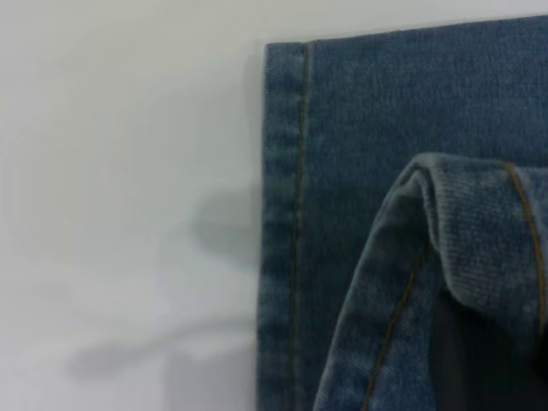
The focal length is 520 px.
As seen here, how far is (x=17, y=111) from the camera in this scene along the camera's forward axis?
0.193 m

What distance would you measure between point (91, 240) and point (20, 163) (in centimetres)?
3.9

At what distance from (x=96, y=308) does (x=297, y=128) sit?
0.093 meters

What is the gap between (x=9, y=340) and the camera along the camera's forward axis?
6.97 inches

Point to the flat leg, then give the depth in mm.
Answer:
(342, 128), 185 mm

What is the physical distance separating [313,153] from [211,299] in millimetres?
62

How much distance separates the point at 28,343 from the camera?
0.177 meters

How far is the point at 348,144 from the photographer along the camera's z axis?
0.183m

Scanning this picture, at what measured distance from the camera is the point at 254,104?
19.7 centimetres

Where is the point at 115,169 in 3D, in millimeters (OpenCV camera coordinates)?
(-59, -15, 191)

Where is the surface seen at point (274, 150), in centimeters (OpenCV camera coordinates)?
(-0.2, -2.2, 18.8)

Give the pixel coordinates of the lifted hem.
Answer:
(462,223)

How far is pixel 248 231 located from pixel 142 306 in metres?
0.044

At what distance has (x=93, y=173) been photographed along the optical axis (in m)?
0.190

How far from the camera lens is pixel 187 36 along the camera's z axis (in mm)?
202

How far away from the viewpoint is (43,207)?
0.187m
